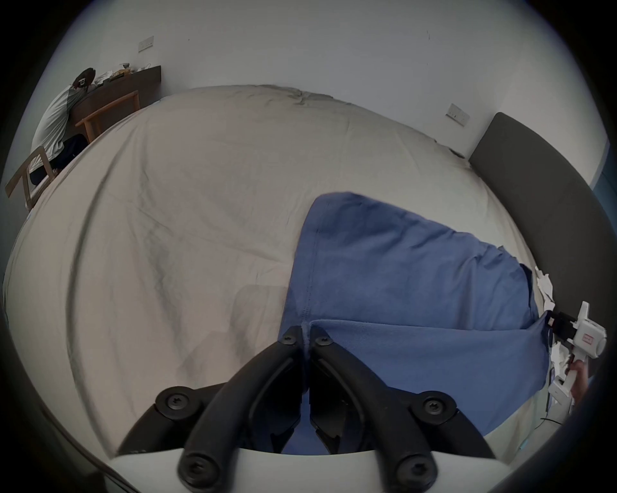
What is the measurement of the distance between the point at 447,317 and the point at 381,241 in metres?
0.127

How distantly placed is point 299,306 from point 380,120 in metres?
0.915

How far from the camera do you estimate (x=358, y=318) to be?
15.3 centimetres

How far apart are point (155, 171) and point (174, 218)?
138 mm

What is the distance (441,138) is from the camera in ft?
2.791

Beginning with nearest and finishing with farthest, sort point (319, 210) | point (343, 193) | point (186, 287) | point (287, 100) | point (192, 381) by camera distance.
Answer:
point (192, 381) → point (186, 287) → point (319, 210) → point (343, 193) → point (287, 100)

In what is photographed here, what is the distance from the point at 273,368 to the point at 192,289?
114mm

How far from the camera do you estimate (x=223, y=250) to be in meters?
0.166

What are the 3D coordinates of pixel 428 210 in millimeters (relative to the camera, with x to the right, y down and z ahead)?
(224, -70, 291)

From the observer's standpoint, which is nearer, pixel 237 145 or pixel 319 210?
pixel 319 210

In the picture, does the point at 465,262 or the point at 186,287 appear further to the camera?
the point at 465,262

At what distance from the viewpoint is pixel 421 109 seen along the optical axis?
750 mm

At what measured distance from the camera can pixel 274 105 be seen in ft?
1.641

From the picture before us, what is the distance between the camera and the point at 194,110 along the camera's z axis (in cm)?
41.3

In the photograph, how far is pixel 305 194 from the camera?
23.6cm

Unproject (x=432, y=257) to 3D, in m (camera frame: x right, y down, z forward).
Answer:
(0.167, 0.013, 0.211)

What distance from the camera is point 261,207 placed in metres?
0.208

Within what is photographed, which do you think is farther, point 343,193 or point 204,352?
point 343,193

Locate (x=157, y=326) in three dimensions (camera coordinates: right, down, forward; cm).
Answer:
(-12.7, 6.7, 11.0)

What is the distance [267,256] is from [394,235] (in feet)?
0.507

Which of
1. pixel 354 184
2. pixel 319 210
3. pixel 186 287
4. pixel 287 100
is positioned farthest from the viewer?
pixel 287 100

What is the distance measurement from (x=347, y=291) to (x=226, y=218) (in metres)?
0.149

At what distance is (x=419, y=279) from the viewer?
189 millimetres
